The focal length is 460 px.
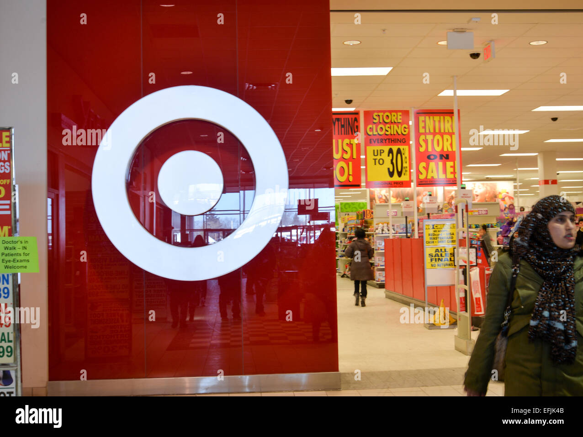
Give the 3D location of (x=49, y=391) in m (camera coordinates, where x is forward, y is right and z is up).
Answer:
(4.19, -2.22, -1.58)

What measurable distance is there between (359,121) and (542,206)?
7966 mm

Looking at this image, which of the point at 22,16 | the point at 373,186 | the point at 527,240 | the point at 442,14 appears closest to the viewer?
the point at 527,240

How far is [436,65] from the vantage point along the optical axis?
7.11 meters

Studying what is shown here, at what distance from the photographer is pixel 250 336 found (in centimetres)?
434

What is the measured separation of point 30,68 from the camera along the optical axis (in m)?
4.30

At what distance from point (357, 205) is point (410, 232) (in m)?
6.90

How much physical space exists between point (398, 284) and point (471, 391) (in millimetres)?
8137

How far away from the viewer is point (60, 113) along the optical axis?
4335 millimetres

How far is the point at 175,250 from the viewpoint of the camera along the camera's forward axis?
425 cm

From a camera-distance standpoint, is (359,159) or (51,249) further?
(359,159)

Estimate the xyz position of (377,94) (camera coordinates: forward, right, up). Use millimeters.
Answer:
(8647, 1612, 2339)

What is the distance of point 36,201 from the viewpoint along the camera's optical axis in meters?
4.28

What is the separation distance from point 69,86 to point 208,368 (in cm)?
298

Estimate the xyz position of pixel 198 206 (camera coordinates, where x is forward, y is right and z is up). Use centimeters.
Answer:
(433, -88, 12)

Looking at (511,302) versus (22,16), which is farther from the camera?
(22,16)

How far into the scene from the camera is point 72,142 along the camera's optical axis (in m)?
4.34

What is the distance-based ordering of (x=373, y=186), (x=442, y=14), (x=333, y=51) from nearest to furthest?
(x=442, y=14)
(x=333, y=51)
(x=373, y=186)

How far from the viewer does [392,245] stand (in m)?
10.2

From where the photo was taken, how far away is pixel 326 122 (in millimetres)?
4458

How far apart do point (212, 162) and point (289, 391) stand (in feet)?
7.44

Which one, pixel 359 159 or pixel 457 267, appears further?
pixel 359 159
